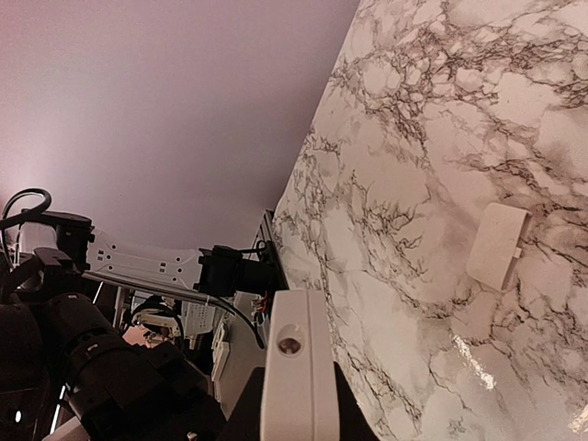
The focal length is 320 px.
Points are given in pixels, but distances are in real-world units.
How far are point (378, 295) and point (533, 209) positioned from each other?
174mm

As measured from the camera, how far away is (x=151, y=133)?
623mm

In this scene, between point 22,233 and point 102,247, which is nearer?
point 22,233

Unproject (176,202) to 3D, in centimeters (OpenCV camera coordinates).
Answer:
(-25.7, -3.7, 70.9)

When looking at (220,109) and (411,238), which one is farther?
(220,109)

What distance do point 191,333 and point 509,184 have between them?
1099 millimetres

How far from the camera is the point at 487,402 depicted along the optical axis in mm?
154

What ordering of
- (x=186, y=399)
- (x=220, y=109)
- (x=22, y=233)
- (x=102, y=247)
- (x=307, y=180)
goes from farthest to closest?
1. (x=220, y=109)
2. (x=307, y=180)
3. (x=102, y=247)
4. (x=22, y=233)
5. (x=186, y=399)

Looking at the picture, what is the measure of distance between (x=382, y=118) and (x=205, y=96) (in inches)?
15.59

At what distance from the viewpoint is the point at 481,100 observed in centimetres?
22.0

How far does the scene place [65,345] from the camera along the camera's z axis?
0.151 meters

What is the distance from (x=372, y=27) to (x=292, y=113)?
0.861ft

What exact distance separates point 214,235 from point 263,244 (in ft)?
0.570

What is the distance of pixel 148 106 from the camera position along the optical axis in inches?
23.39

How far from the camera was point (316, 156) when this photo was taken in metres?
0.548

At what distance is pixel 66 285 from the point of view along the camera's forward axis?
0.659ft

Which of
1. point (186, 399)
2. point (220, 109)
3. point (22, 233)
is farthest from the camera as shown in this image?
point (220, 109)

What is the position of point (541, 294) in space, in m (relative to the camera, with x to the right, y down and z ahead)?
(0.153, 0.046, 0.144)

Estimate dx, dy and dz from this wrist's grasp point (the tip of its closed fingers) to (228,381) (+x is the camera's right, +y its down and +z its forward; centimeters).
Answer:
(-15.5, 37.2, 64.4)

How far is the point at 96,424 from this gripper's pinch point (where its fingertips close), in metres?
0.097

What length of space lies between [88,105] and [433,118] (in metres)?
0.655

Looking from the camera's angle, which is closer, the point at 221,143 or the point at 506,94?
the point at 506,94

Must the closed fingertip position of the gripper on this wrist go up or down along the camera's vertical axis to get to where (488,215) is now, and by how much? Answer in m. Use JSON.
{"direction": "up", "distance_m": 0.053}

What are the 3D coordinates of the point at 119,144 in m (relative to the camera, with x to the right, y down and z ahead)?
(-0.368, -0.162, 0.619)

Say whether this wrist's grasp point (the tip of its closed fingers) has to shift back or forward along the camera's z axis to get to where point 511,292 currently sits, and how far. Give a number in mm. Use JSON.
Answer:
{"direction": "forward", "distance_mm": 72}

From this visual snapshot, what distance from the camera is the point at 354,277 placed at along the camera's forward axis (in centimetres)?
34.9

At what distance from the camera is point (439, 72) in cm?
27.7
